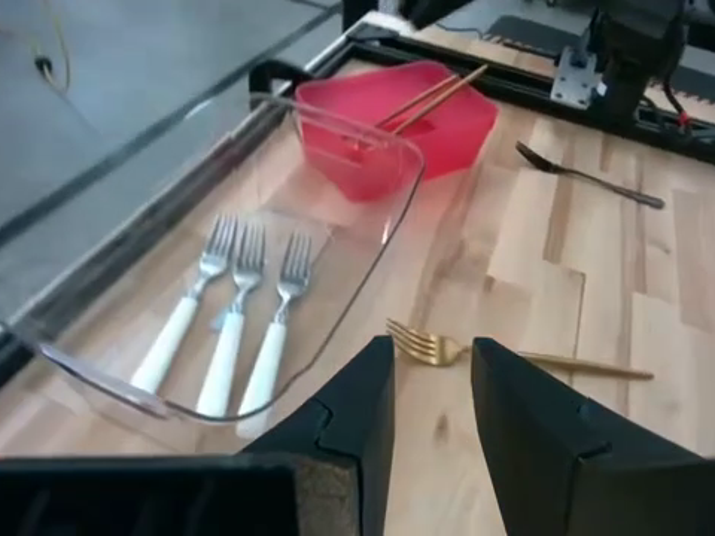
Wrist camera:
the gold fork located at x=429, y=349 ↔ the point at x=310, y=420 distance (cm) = 30.8
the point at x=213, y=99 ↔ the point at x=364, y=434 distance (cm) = 227.8
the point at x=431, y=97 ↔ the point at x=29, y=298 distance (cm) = 41.9
